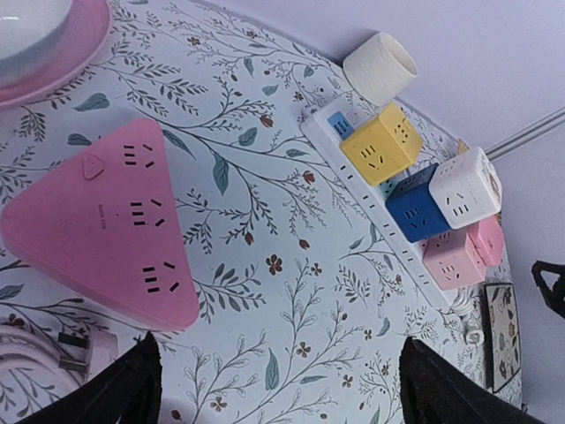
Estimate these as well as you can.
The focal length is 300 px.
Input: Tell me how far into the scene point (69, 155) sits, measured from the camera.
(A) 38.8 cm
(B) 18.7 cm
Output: (B) 18.7 cm
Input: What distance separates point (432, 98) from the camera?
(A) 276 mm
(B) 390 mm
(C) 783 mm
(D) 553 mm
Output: (D) 553 mm
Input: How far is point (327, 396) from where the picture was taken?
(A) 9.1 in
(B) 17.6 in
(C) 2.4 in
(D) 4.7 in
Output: (A) 9.1 in
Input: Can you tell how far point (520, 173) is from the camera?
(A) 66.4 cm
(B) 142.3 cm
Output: (A) 66.4 cm
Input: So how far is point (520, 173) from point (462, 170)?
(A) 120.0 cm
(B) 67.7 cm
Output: (B) 67.7 cm
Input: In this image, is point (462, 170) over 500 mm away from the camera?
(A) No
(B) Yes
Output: (A) No
